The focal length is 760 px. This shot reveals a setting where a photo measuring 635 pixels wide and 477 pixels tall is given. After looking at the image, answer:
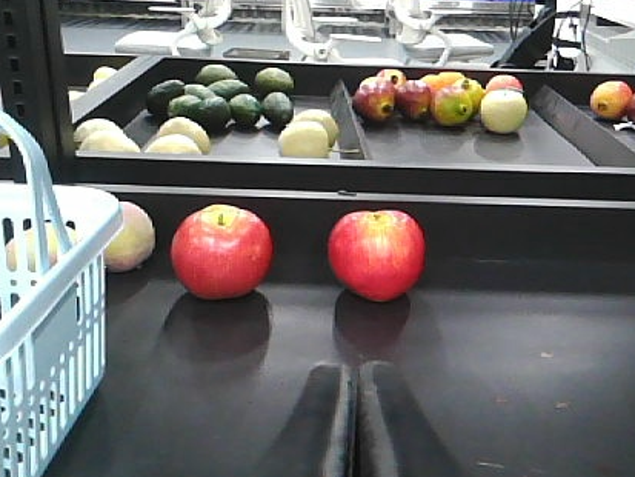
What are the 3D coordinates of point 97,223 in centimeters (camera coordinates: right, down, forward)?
(-15.3, -1.0, 54.2)

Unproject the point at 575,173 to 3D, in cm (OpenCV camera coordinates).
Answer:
(32.3, -8.1, 93.9)

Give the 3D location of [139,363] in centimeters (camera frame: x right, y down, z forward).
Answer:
(-15.1, 10.7, 65.9)

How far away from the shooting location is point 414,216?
851 millimetres

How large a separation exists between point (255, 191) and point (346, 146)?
1.191ft

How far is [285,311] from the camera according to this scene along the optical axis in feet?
2.457

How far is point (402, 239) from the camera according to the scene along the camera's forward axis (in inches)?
29.19

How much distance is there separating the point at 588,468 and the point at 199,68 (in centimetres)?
127.0

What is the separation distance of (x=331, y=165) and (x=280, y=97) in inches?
17.67

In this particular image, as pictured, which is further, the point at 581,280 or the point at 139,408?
the point at 581,280

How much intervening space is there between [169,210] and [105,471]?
37.7 cm

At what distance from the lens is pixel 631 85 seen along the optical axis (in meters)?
1.538

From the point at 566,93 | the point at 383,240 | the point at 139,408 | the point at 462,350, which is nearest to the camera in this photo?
the point at 139,408

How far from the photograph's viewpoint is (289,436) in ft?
0.311

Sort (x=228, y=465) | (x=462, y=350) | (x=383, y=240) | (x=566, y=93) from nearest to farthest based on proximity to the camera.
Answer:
(x=228, y=465) < (x=462, y=350) < (x=383, y=240) < (x=566, y=93)

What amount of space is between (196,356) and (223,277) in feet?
0.300

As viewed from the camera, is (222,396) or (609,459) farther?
(222,396)

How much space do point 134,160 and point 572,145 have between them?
764mm

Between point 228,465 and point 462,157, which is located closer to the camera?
point 228,465

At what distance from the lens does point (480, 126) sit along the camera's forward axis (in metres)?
1.416

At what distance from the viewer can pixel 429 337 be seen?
703 millimetres

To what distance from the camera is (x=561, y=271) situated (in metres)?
0.844

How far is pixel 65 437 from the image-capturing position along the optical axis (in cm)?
54.8
